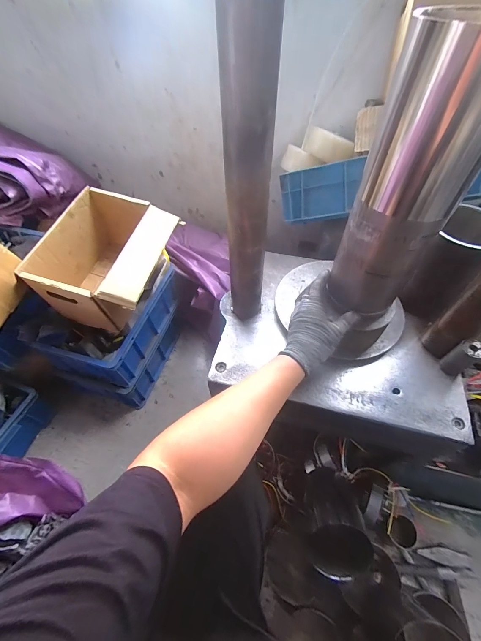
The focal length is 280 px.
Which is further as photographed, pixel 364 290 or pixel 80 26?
pixel 80 26

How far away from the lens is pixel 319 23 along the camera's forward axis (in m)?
0.661

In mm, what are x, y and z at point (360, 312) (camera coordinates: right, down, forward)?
(202, -14, 468)

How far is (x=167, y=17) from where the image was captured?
2.308 ft

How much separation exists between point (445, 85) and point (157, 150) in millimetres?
942

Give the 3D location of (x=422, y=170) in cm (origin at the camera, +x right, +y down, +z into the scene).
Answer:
(20.6, -16.9, 31.3)

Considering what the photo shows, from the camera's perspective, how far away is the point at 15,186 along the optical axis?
810 millimetres

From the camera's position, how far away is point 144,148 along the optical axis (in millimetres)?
980

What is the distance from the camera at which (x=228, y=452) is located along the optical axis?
0.359 meters

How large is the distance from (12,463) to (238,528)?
0.538 m

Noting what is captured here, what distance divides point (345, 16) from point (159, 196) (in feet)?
2.501

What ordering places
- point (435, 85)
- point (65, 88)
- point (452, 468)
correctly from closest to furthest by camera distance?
point (435, 85)
point (452, 468)
point (65, 88)

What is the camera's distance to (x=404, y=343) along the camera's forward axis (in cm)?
55.5

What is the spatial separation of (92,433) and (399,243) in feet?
3.259

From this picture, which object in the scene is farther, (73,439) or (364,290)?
(73,439)

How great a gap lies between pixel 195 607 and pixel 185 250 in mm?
840

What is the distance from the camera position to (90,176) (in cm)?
110.2

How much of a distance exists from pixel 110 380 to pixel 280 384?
593 mm

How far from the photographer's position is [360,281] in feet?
1.414

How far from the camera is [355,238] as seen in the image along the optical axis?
0.396 meters

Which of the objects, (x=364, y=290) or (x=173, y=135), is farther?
(x=173, y=135)

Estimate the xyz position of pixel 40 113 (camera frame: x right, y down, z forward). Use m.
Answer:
(-0.662, -0.687, 0.922)

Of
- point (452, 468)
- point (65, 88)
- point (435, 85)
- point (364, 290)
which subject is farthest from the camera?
point (65, 88)
